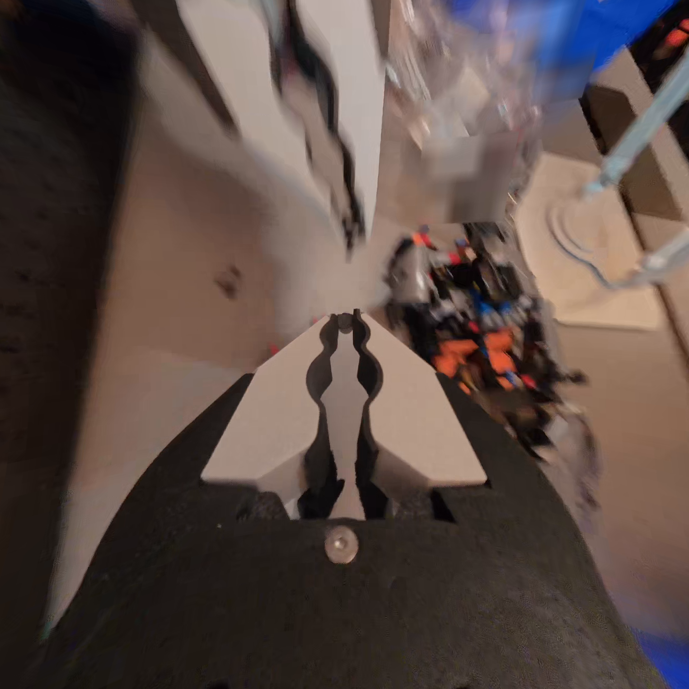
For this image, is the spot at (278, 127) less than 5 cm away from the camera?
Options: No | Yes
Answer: No
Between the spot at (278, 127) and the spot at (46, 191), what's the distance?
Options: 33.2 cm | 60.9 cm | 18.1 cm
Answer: 18.1 cm
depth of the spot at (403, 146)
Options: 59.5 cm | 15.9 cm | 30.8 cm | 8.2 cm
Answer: 30.8 cm
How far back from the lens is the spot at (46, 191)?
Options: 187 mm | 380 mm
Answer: 187 mm
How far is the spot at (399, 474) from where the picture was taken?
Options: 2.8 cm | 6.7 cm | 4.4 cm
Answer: 6.7 cm
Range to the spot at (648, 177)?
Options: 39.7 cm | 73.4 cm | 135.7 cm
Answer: 39.7 cm
